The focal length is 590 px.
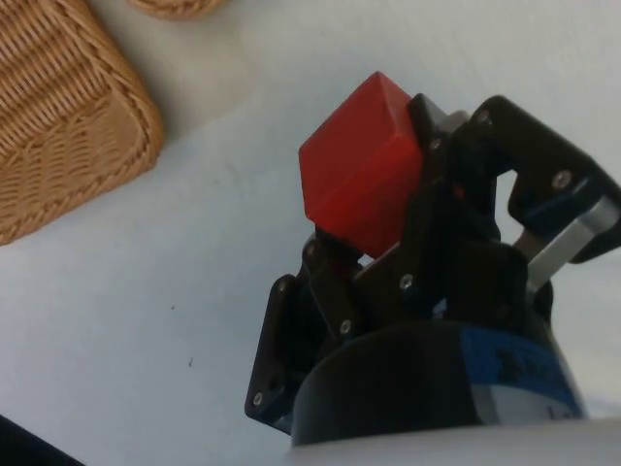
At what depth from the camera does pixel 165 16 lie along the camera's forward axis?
0.966 ft

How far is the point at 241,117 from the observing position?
40.7 centimetres

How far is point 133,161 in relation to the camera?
0.353m

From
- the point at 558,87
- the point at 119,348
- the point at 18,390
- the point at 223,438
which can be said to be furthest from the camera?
the point at 223,438

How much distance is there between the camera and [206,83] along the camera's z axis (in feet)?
1.280

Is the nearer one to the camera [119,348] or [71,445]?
[119,348]

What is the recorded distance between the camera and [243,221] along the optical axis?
0.467m

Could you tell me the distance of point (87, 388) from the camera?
609 millimetres

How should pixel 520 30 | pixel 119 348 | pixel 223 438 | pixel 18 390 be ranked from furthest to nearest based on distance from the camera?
pixel 223 438
pixel 18 390
pixel 119 348
pixel 520 30

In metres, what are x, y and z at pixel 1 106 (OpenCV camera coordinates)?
(-0.204, -0.090, 0.391)

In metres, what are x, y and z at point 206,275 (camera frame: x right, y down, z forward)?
(-0.091, 0.027, 0.505)

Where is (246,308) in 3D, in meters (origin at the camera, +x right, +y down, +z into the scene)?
(-0.059, 0.059, 0.533)

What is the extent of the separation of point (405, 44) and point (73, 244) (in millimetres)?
301

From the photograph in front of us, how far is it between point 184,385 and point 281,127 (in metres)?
0.320

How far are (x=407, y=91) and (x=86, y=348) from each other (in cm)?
38.4

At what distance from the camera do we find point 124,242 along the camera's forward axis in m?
0.480

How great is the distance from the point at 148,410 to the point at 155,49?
406 mm

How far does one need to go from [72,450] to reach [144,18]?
20.74 inches

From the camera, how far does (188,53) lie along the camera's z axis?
37.7 cm

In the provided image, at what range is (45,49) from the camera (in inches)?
14.41

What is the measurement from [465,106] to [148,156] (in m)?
0.211

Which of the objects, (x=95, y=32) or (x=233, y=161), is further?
(x=233, y=161)

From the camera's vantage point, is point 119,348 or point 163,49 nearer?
point 163,49
